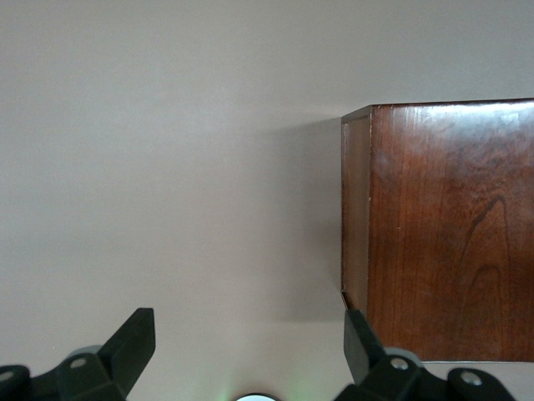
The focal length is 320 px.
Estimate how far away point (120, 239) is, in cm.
65.6
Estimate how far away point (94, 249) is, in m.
0.663
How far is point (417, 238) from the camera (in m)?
0.407
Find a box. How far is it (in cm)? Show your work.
Location: (442, 226)
Edge pixels: (437, 103), (437, 359)
Apparent span = 359 - 103 = 256 px
Actual span ≈ 33.7 cm
Distance from the camera = focal length * actual span / apparent span = 320 * 33.7 / 256 = 42.1 cm
